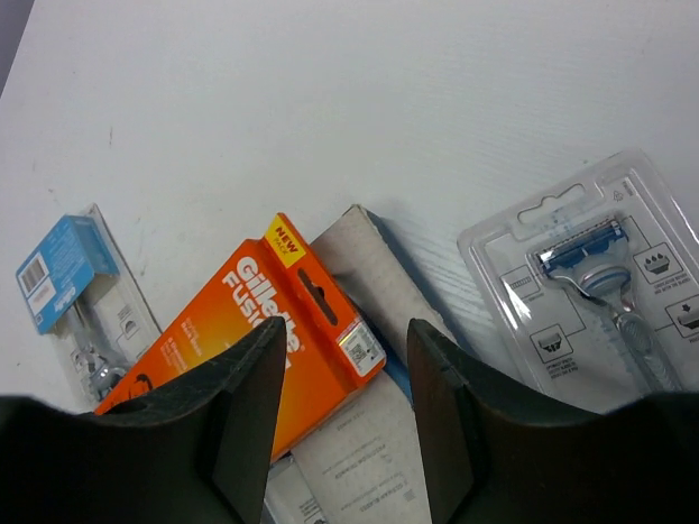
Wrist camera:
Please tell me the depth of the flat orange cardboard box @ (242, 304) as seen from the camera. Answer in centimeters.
23.8

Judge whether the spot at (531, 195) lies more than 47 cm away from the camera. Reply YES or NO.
NO

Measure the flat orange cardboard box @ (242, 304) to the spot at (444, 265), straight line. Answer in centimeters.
11.7

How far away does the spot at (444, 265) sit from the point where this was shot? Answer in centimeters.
25.8

